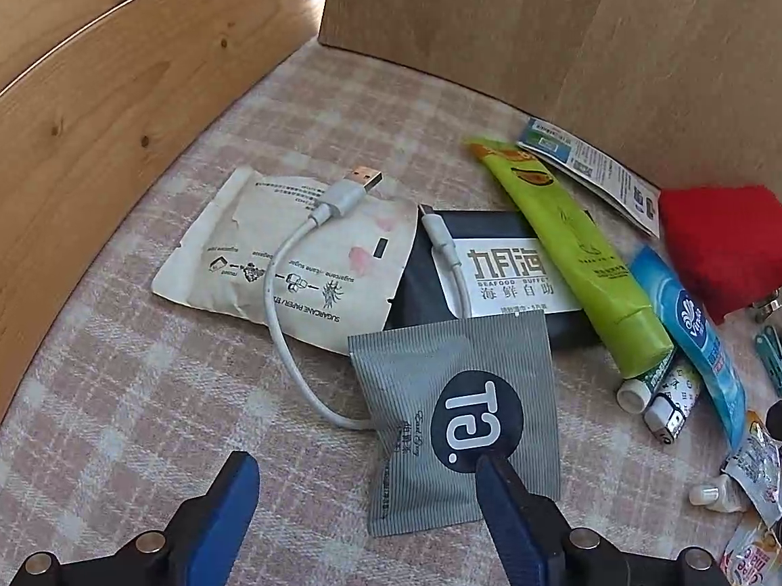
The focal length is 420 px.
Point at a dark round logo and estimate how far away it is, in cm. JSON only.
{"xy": [461, 413], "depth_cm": 14.1}
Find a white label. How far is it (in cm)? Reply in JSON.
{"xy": [502, 281], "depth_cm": 16.5}
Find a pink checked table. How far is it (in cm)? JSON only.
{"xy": [120, 403], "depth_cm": 13.6}
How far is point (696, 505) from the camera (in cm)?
15.2
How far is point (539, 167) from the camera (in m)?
0.203
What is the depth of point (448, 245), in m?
0.163
